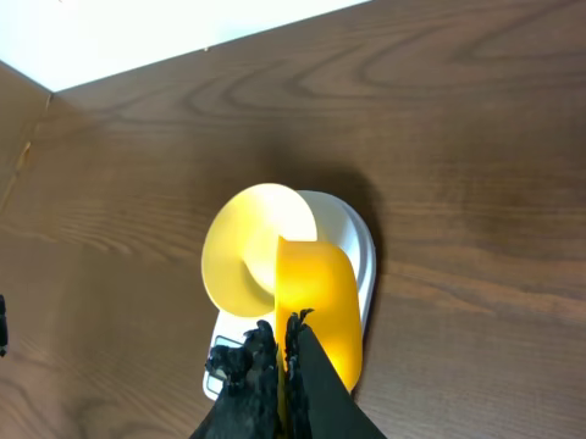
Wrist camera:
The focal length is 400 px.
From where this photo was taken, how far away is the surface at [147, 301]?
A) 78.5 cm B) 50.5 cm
B
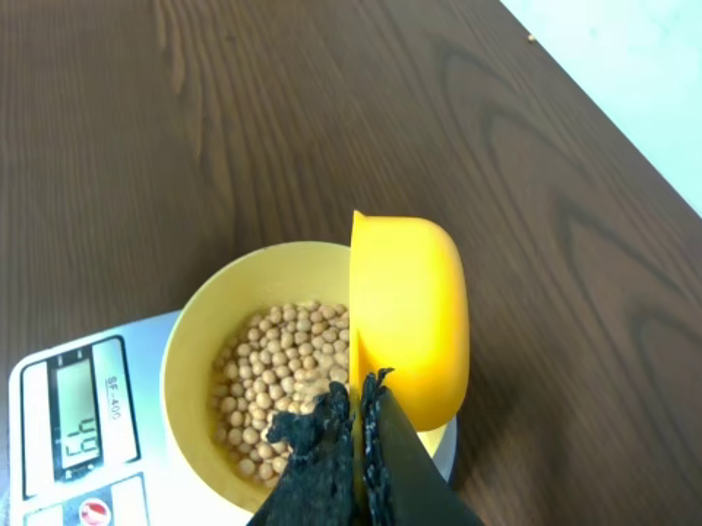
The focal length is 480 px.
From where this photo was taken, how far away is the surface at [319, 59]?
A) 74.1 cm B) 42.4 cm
B
